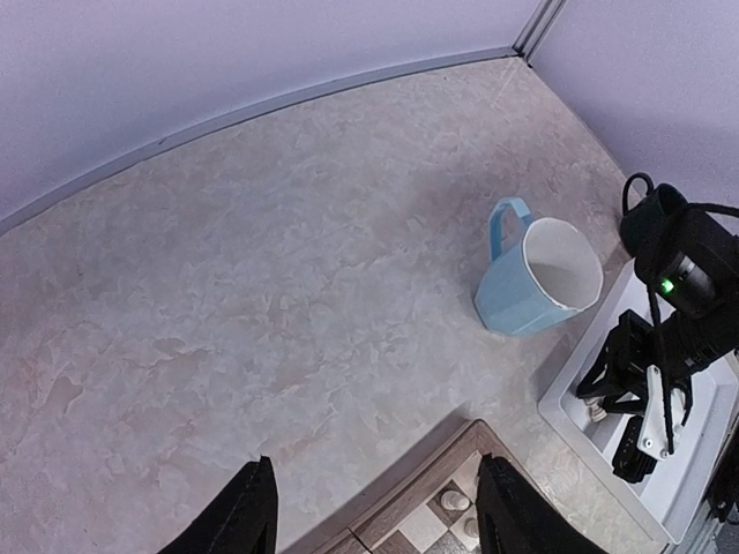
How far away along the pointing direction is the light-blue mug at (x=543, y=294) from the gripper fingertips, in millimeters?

The fingertips would come level with the light-blue mug at (x=543, y=294) after a forward move of 190 mm.

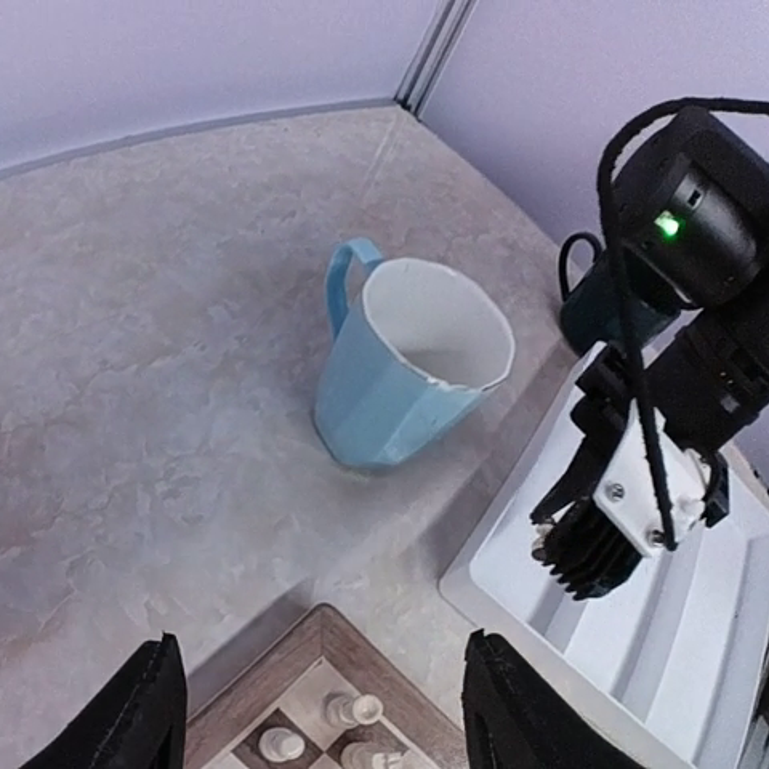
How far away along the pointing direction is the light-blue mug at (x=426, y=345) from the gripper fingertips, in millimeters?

The fingertips would come level with the light-blue mug at (x=426, y=345) after a forward move of 244 mm.

